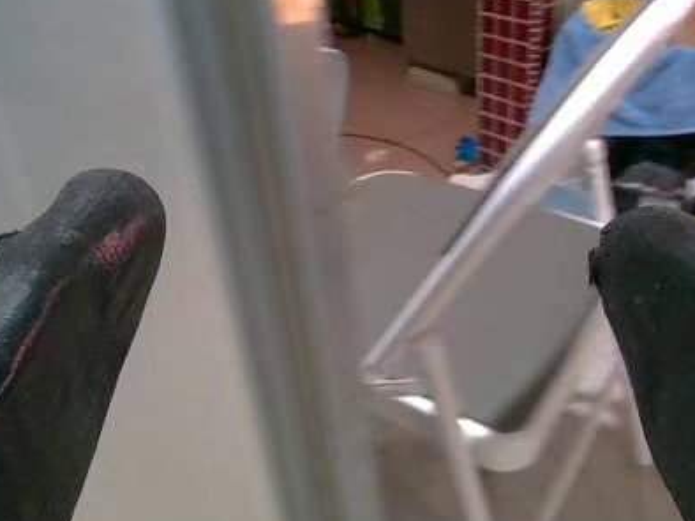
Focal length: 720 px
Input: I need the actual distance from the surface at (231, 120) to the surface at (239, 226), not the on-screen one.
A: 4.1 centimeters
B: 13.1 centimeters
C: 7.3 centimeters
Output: A: 4.1 centimeters
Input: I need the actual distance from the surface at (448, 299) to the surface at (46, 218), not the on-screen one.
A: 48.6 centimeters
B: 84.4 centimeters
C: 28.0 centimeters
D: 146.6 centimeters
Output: A: 48.6 centimeters
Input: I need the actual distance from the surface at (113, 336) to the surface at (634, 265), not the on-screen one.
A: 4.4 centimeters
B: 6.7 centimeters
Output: B: 6.7 centimeters
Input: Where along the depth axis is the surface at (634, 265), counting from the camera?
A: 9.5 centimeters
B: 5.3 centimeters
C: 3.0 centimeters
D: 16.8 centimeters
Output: A: 9.5 centimeters
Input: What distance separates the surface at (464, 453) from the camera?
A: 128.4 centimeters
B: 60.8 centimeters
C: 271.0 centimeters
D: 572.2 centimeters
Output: B: 60.8 centimeters
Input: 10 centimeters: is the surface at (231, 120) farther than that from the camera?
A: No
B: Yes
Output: B: Yes
